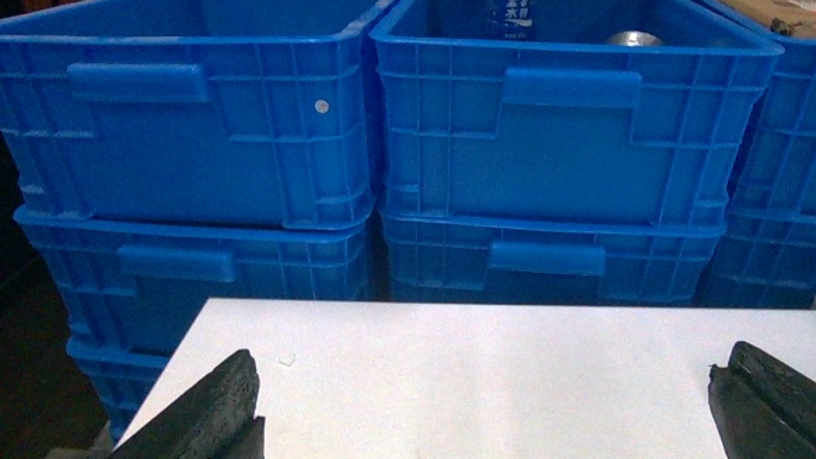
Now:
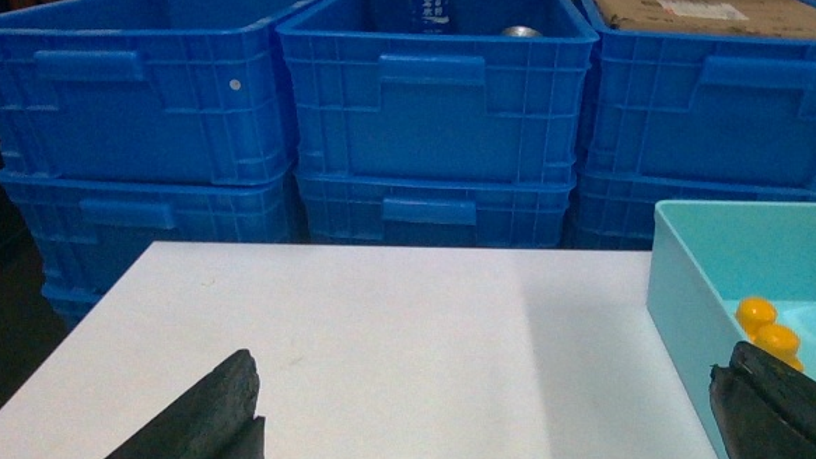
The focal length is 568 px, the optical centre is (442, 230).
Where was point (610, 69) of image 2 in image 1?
[779, 86]
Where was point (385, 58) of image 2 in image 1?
[513, 72]
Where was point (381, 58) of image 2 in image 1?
[507, 72]
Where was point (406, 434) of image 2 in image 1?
out of view
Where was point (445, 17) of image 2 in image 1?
[529, 20]
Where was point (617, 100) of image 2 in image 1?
[785, 123]
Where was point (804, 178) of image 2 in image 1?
out of view
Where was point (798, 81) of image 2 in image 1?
out of view
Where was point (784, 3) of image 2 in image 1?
out of view
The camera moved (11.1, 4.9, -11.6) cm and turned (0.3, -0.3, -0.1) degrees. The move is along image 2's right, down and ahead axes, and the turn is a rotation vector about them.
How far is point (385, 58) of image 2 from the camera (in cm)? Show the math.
In image 1: (513, 72)
Lens distortion: small
With the camera's turn undone = (513, 72) rotated by (-0.3, 0.3, 0.1) degrees = (516, 75)
Parallax in x = 516 - 385 = 131 px
Pixels from centre = 516 - 442 = 74 px
Depth = (focal length * move right - pixels from centre * move ahead) / parallax = (568 * 11.1 - 74 * (-11.6)) / 131 = (6304.8 - (-858.4)) / 131 = 7163.2 / 131 = 54.7 cm
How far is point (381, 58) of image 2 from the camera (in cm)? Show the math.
In image 1: (507, 72)
Lens distortion: small
With the camera's turn undone = (507, 72) rotated by (-0.3, 0.3, 0.1) degrees = (510, 75)
Parallax in x = 510 - 381 = 129 px
Pixels from centre = 510 - 442 = 68 px
Depth = (focal length * move right - pixels from centre * move ahead) / parallax = (568 * 11.1 - 68 * (-11.6)) / 129 = (6304.8 - (-788.8)) / 129 = 7093.6 / 129 = 55.0 cm
